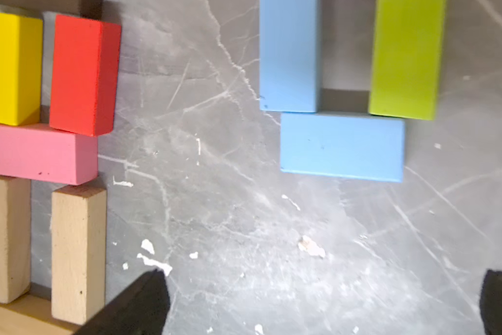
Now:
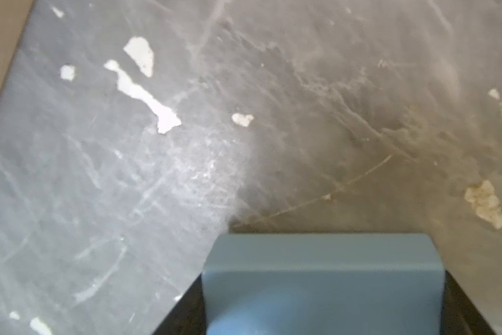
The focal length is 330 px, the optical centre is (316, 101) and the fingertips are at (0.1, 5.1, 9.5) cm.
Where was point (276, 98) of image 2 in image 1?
[202, 240]
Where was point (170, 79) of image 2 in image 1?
[161, 251]
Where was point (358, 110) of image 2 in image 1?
[235, 230]
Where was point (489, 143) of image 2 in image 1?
[295, 218]
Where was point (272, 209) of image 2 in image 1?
[223, 291]
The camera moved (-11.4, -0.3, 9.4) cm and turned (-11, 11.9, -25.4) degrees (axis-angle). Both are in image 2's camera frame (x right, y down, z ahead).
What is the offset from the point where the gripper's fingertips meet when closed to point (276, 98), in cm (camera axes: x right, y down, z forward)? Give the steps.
In image 1: (202, 240)
Lens distortion: small
Without the rotation = (202, 240) rotated by (11, -11.9, 25.4) degrees = (88, 103)
Shift in x = 88 − 276 = -188 px
Pixels from centre = 88 − 316 = -228 px
Depth = (focal length × move right − pixels from centre × move ahead) / shift = (330 × (-11.4) − (-228) × 9.4) / (-188) = (-3762 − (-2143.2)) / (-188) = -1618.8 / (-188) = 8.6 cm
Right of the camera = (x − centre x) × depth / focal length = (276 − 316) × 8.6 / 330 = -1.0 cm
Down from the camera = (y − centre y) × depth / focal length = (98 − 101) × 8.6 / 330 = -0.1 cm
Offset = (right, down, depth) − fingertips = (-1.0, -0.1, 8.6) − (0.1, 5.1, 9.5) = (-1.1, -5.2, -0.9) cm
Between the fingers? no
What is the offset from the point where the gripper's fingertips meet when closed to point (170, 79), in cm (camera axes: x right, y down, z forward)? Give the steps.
In image 1: (161, 251)
Lens distortion: small
Without the rotation = (161, 251) rotated by (11, -11.9, 25.4) degrees = (36, 96)
Shift in x = 36 − 170 = -134 px
Pixels from centre = 36 − 316 = -280 px
Depth = (focal length × move right − pixels from centre × move ahead) / shift = (330 × (-11.4) − (-280) × 9.4) / (-134) = (-3762 − (-2632)) / (-134) = -1130 / (-134) = 8.4 cm
Right of the camera = (x − centre x) × depth / focal length = (170 − 316) × 8.4 / 330 = -3.7 cm
Down from the camera = (y − centre y) × depth / focal length = (79 − 101) × 8.4 / 330 = -0.6 cm
Offset = (right, down, depth) − fingertips = (-3.7, -0.6, 8.4) − (0.1, 5.1, 9.5) = (-3.8, -5.7, -1.1) cm
Between the fingers? no
